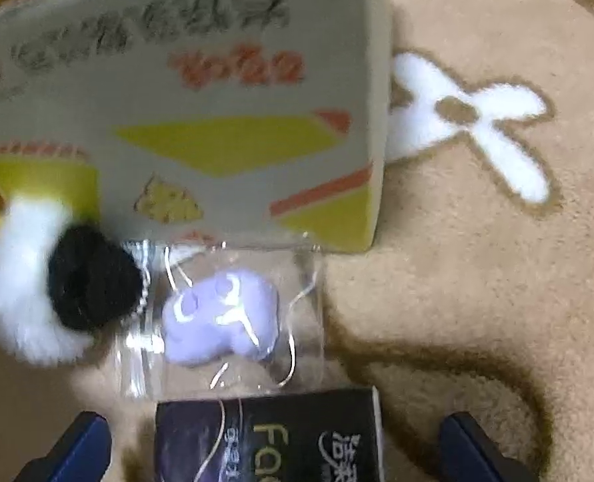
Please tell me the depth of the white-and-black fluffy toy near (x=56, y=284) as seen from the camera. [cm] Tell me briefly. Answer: Approximately 11.2cm.
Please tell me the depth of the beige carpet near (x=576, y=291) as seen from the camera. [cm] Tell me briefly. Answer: Approximately 11.8cm.
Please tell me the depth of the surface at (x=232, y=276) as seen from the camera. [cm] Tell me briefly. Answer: Approximately 13.1cm.
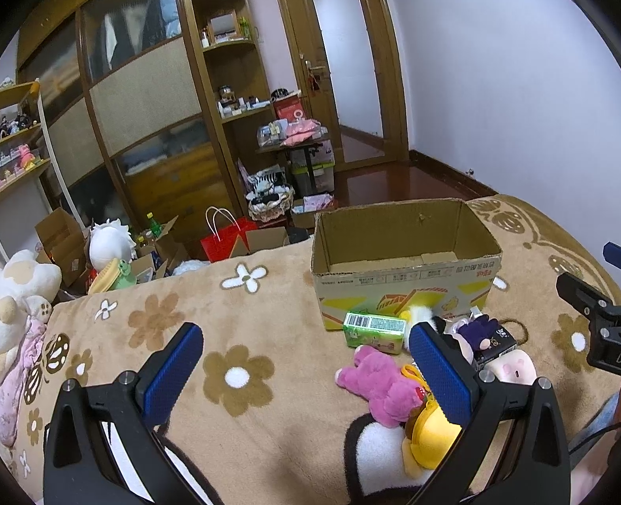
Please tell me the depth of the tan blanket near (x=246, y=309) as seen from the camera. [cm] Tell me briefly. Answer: Approximately 39.9cm.
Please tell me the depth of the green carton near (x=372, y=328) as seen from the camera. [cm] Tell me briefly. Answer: Approximately 26.7cm.
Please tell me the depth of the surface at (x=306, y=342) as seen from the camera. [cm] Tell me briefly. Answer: Approximately 32.7cm.
